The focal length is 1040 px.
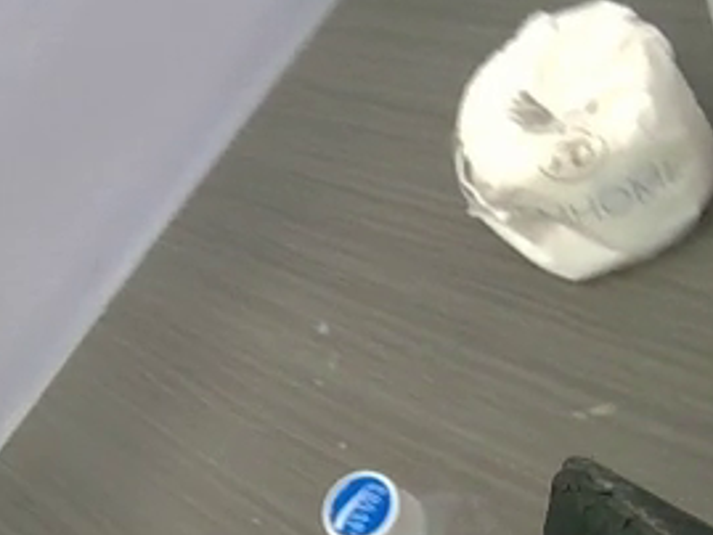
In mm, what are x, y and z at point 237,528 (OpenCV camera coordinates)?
(-76, 167, 651)

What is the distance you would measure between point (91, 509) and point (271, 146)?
32.8cm

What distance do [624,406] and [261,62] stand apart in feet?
1.756

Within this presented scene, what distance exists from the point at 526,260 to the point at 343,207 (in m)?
0.164

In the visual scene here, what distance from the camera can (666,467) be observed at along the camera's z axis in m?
0.547

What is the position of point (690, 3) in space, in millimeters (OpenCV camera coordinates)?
(221, -174, 731)

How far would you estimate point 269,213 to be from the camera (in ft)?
2.670

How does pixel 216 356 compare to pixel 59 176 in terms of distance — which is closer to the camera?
pixel 216 356

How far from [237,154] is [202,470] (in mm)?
294

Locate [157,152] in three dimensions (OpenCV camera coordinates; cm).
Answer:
(-17.8, -10.2, 92.7)

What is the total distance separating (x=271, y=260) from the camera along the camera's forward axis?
78.2 cm

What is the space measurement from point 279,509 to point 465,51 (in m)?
0.380

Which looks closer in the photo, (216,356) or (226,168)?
(216,356)

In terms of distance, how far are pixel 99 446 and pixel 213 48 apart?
38.1 centimetres

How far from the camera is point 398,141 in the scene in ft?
2.595

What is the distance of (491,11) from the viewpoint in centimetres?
82.4

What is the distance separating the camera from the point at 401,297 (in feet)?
2.296

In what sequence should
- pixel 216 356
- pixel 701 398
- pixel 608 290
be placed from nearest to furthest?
pixel 701 398
pixel 608 290
pixel 216 356

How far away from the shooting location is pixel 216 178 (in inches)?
34.39

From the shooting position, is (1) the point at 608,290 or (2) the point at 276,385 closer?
(1) the point at 608,290

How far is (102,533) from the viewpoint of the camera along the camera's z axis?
70.3 centimetres

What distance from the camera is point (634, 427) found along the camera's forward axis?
0.569 metres

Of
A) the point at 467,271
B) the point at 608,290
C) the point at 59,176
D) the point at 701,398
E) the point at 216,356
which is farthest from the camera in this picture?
the point at 59,176
